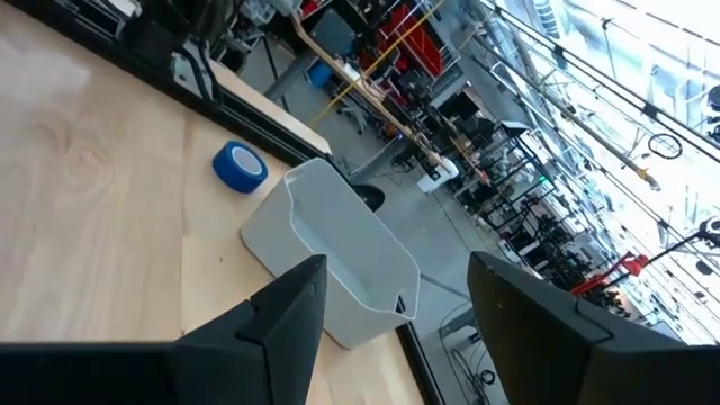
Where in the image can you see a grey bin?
(336, 264)

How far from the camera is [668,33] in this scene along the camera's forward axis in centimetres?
343.2

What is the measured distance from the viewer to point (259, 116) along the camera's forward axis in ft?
1.791

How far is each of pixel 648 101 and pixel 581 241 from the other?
1583 millimetres

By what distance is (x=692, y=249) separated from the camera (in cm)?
338.2

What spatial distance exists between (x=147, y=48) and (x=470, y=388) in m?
2.779

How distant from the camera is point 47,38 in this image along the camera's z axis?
1.113 ft

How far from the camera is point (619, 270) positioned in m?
2.343

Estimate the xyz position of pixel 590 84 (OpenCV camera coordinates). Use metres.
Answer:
(2.676, -1.406, 4.218)

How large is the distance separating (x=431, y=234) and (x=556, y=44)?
2786mm

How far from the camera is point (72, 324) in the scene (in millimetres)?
209

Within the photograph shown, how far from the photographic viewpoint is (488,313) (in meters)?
0.091

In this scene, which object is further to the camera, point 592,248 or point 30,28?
point 592,248

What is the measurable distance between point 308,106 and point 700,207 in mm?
4077

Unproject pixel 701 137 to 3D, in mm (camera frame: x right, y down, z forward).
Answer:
(3167, -624, 3352)

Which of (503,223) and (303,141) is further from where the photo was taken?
(503,223)

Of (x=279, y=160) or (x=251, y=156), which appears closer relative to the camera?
(x=251, y=156)

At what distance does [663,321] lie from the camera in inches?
135.86
